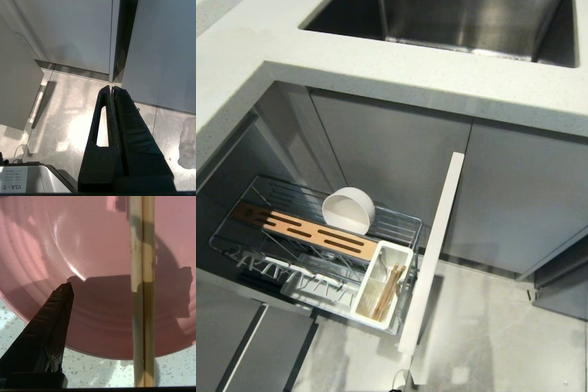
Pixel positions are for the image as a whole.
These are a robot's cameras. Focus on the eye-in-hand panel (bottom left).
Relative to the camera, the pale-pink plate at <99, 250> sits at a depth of 13.5 centimetres.
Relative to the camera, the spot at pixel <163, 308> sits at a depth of 14.0 centimetres.
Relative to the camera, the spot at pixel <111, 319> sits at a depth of 14.1 centimetres.
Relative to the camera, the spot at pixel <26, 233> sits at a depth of 12.7 centimetres.
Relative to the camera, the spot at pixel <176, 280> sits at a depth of 13.8 centimetres.
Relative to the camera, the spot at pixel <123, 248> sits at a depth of 13.4 centimetres.
